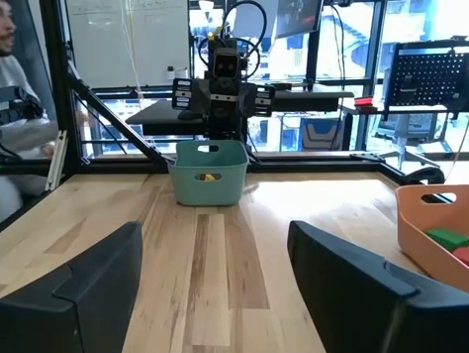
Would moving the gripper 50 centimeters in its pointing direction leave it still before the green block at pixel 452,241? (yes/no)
No.
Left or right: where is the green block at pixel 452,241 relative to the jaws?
Right.
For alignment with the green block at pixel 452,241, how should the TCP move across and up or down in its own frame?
Right by 31.6 centimeters, then down by 15.5 centimeters.
